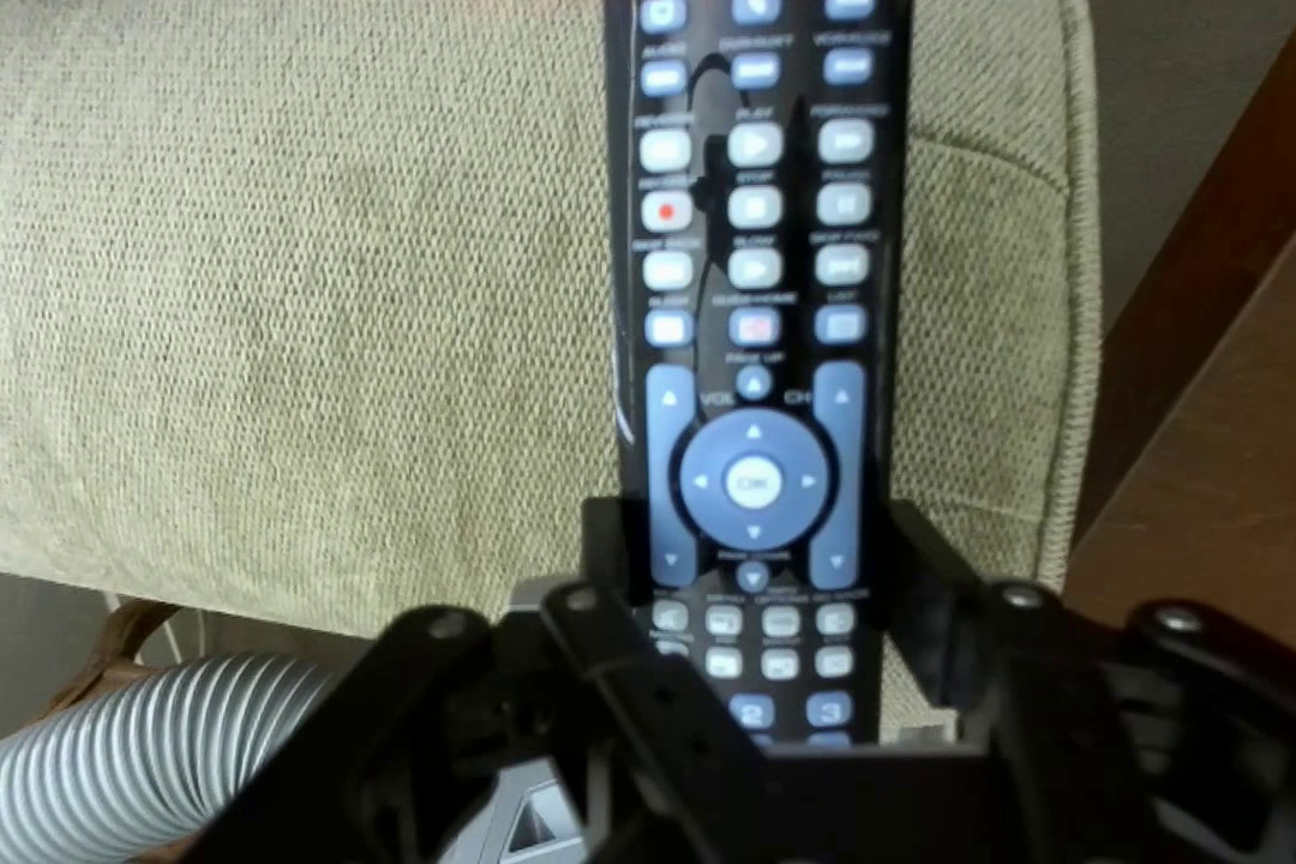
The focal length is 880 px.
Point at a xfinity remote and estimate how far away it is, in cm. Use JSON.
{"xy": [755, 82], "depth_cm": 14.3}
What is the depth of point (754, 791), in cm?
7.9
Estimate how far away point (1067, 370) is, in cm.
25.4
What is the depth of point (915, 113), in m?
0.26
